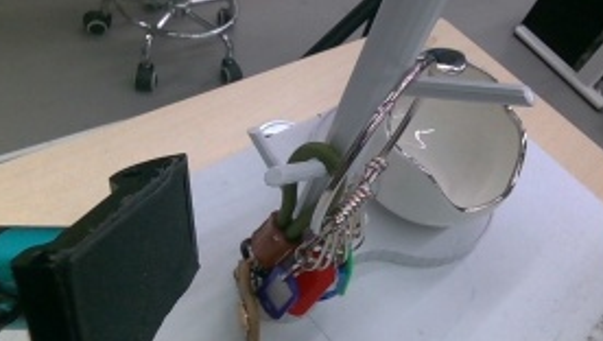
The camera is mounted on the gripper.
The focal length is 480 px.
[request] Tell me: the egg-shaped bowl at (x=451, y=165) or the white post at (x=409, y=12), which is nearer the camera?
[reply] The white post.
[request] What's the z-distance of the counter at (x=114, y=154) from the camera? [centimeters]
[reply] 37.7 centimeters.
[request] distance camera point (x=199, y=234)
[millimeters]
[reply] 331 millimeters.
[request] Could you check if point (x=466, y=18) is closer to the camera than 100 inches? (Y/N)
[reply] Y.
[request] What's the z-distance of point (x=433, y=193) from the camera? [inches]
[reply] 11.8 inches.
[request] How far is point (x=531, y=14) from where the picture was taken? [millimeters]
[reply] 1892 millimeters.
